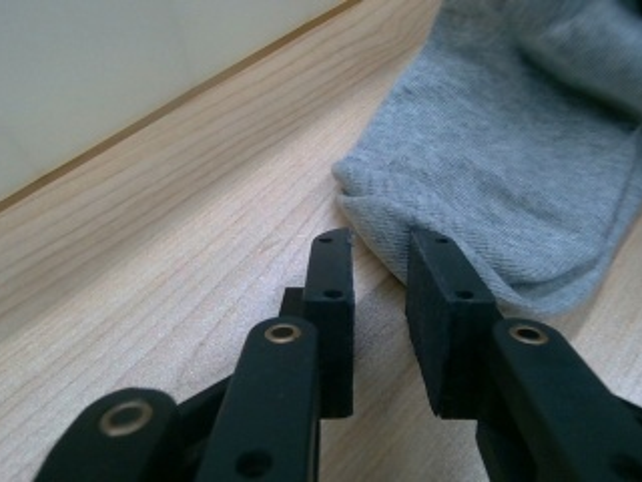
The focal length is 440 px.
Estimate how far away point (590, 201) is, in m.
0.110
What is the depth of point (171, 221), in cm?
12.9
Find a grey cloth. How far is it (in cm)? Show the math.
Pixel: (550, 91)
Edges: (434, 26), (640, 199)
Size in pixels = √((640 − 434)² + (199 − 26)²) = 269 px
Actual size ≈ 8.9 cm
Depth = focal length × actual size ÷ size in pixels = 440 × 8.9 ÷ 269 = 14.6 cm
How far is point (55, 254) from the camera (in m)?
0.123
